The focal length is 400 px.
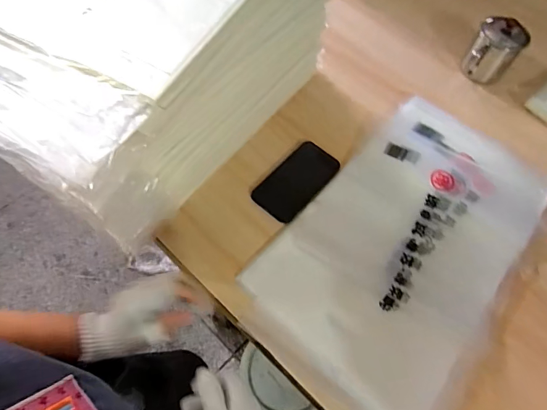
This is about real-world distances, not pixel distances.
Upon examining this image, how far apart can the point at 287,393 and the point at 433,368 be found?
63.3 centimetres

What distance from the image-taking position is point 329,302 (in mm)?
553

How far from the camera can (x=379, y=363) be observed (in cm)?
52.1

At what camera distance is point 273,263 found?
0.577 meters

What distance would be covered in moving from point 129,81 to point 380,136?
457mm

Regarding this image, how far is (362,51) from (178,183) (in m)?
0.481

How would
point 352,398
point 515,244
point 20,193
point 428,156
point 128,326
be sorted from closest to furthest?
point 128,326 < point 352,398 < point 515,244 < point 428,156 < point 20,193

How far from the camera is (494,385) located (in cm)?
51.2

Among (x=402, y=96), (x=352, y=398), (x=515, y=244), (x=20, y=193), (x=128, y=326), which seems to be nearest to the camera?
(x=128, y=326)

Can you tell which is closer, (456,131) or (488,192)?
(488,192)

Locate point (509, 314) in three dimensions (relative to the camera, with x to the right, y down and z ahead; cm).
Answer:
(33.2, 15.4, 56.1)

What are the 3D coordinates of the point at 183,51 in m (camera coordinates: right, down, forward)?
(-0.085, -0.144, 0.375)

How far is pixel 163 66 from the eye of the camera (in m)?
0.369

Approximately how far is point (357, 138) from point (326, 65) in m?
0.167

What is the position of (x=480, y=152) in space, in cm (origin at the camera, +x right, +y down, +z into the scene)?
(35.5, -8.9, 68.2)

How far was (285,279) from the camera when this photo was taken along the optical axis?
22.27 inches

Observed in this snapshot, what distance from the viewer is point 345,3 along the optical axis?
820 millimetres

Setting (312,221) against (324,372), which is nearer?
(324,372)

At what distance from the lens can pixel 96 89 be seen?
0.351m

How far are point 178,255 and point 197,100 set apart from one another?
23.4cm

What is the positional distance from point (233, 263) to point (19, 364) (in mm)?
335

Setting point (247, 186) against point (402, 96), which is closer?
point (247, 186)

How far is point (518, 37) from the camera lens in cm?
71.3
